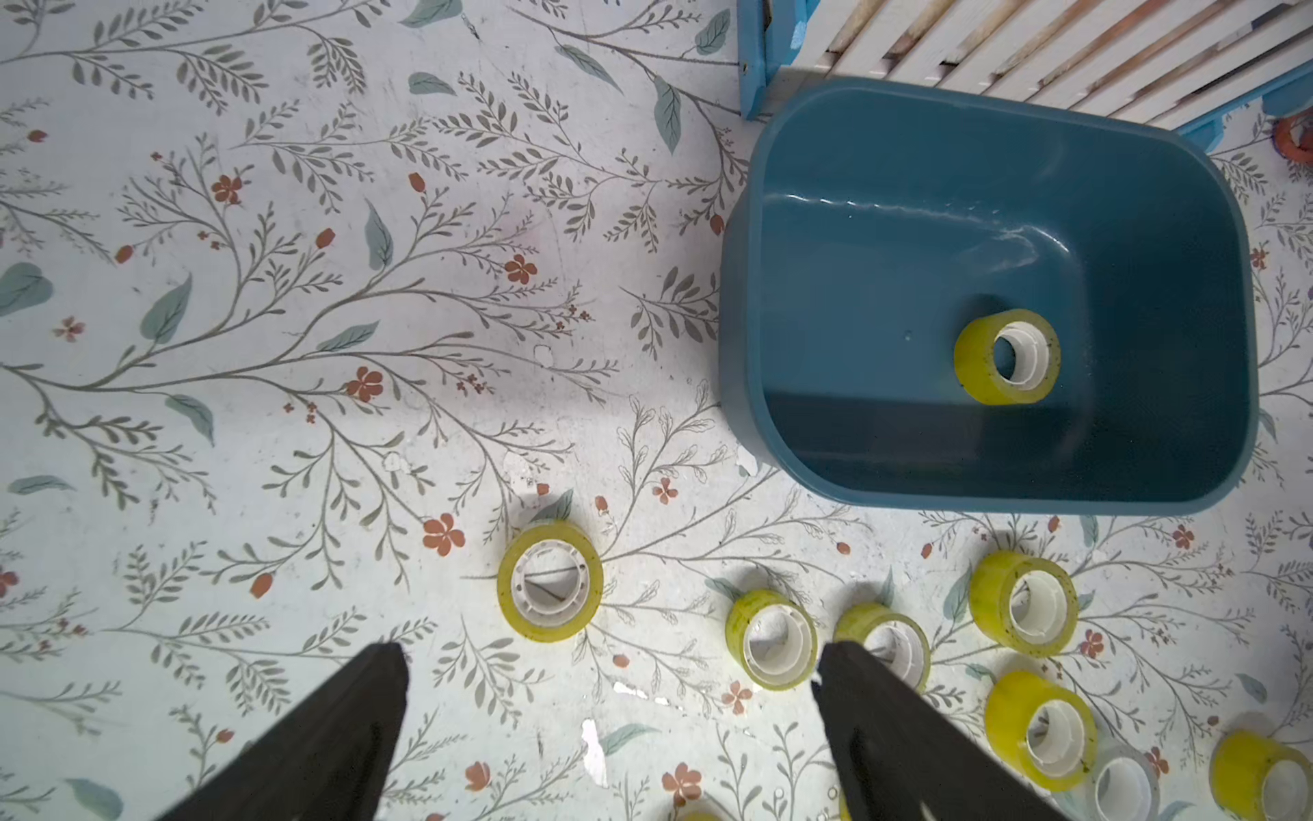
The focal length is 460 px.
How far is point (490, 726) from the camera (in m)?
0.216
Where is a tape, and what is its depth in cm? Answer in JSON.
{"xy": [1019, 326], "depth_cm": 25.2}
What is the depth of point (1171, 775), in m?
0.257
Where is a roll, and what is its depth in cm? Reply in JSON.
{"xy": [1023, 594], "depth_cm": 25.5}
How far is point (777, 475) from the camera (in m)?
0.244
